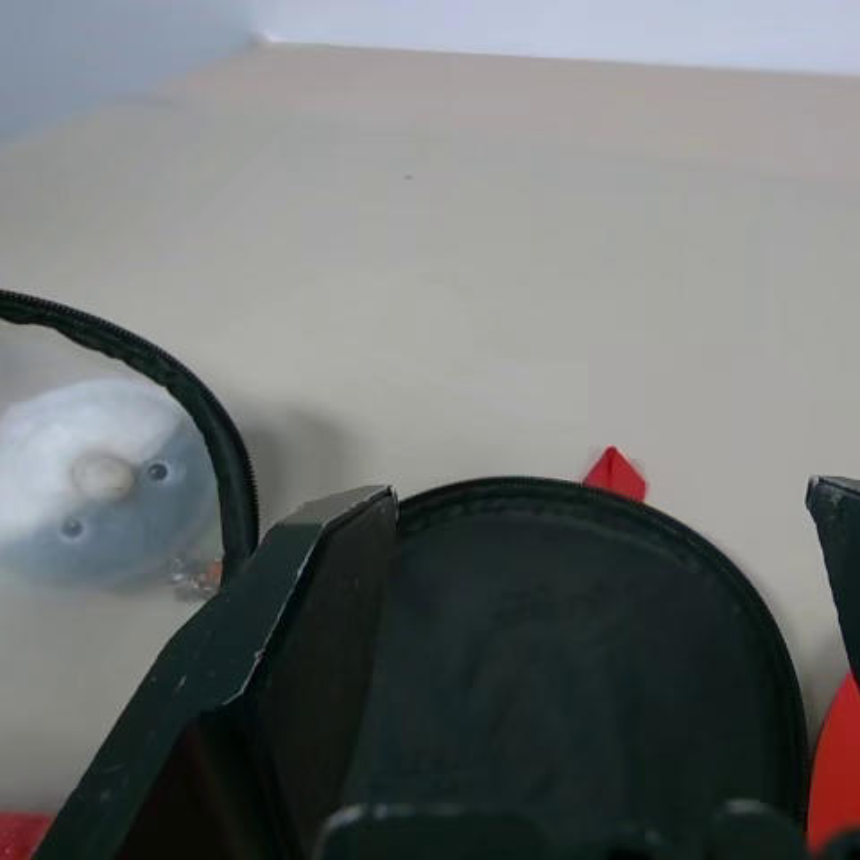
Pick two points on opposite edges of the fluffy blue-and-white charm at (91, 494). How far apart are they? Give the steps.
Physical size: about 6.4 cm
Opposite edges: (91, 382), (91, 583)
Apparent size = 583 - 382 = 201 px
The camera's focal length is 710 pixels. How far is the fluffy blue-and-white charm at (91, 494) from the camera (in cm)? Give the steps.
Depth = focal length * physical size / apparent size = 710 * 6.4 / 201 = 22.6 cm
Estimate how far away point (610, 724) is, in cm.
20.2
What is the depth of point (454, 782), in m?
0.195
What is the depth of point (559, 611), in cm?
22.6
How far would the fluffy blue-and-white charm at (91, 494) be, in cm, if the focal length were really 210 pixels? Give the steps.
Depth = focal length * physical size / apparent size = 210 * 6.4 / 201 = 6.7 cm
